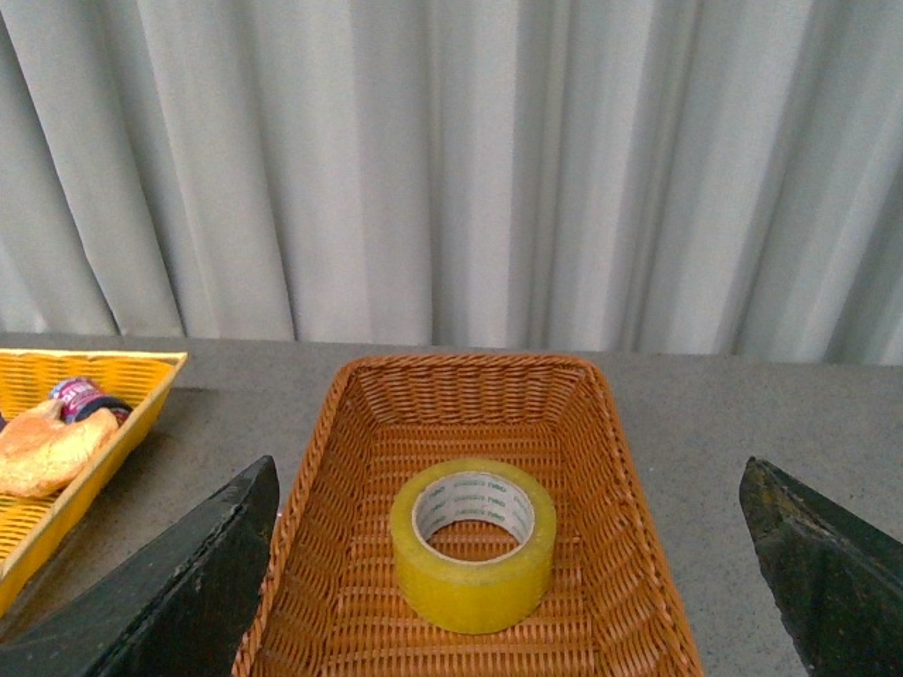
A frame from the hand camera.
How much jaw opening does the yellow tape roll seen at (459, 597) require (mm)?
100 millimeters.
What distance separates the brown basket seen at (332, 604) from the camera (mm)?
372 millimeters.
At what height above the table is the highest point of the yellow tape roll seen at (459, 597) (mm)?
68 millimeters.
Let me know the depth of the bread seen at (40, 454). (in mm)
446 millimeters.
